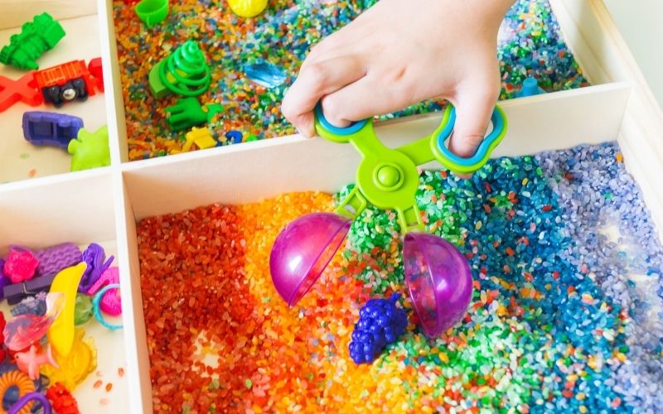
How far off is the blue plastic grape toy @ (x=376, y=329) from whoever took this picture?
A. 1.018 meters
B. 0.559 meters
B.
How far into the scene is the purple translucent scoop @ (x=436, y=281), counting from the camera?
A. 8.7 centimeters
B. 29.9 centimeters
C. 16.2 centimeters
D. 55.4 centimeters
D.
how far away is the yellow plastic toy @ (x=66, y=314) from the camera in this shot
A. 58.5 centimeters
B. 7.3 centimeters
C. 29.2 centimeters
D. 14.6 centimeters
A.
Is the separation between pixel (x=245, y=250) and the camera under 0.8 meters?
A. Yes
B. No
A.
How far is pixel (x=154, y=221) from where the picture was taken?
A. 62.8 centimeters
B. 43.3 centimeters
A.
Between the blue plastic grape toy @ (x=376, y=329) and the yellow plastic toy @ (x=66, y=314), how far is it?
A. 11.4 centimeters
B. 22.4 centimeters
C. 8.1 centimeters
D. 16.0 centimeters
D.
